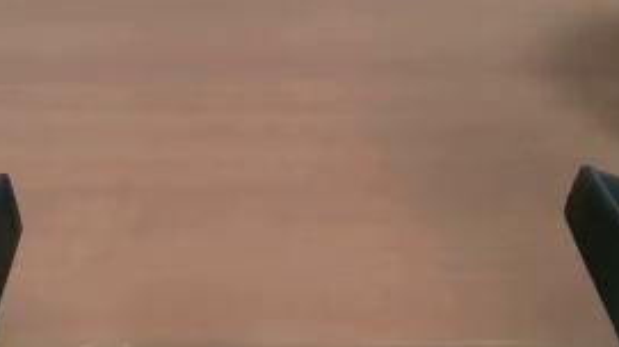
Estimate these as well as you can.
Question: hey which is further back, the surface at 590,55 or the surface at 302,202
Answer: surface at 590,55

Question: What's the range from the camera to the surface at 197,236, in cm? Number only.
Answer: 41.6

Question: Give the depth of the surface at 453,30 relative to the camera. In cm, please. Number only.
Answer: 61.3

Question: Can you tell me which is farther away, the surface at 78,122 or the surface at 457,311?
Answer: surface at 78,122

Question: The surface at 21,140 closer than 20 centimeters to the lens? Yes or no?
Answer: no

